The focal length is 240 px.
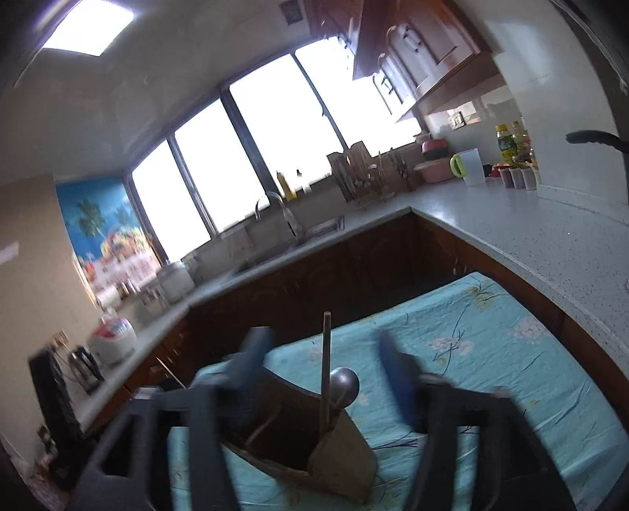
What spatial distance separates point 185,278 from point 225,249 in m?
0.406

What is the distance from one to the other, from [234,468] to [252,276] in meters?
1.062

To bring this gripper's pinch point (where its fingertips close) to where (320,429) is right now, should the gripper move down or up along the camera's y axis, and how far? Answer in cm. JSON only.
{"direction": "down", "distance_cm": 9.0}

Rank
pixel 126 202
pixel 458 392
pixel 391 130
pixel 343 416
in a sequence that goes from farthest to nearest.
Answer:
pixel 126 202, pixel 391 130, pixel 343 416, pixel 458 392

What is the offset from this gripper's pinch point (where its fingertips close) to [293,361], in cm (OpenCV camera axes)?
(-5.7, 16.0, 36.5)

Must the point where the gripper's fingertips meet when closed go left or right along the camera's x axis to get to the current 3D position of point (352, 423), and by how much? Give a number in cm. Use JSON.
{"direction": "right", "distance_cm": 2.8}

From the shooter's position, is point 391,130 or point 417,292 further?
point 391,130

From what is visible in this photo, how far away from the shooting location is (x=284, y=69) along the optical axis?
1.449 meters

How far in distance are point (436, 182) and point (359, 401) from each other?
4.461 feet

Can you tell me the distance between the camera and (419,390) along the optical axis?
0.239 feet

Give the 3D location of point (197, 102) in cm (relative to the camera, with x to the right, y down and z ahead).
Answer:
(-107.4, -147.1, 154.7)

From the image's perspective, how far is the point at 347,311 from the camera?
1301mm

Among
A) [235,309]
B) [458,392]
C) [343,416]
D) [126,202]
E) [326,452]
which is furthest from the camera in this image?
[126,202]

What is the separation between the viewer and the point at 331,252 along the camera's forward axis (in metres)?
1.187

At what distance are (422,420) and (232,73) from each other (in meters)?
2.273

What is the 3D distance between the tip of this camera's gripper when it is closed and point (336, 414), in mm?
97

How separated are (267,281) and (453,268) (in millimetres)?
912

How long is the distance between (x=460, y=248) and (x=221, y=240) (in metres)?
1.684

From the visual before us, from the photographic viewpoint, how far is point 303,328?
136.5cm

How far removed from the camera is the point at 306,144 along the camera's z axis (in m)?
1.667

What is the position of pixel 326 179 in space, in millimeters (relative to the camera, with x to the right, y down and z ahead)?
(45, -630, 1601)

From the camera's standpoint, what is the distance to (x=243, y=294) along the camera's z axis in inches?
51.70

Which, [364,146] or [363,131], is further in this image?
[363,131]

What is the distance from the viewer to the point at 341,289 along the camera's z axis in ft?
4.127

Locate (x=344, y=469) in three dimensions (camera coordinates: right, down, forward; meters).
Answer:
(0.022, 0.177, 0.160)

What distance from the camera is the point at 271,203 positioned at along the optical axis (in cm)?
166.5

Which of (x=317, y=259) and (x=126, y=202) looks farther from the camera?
(x=126, y=202)
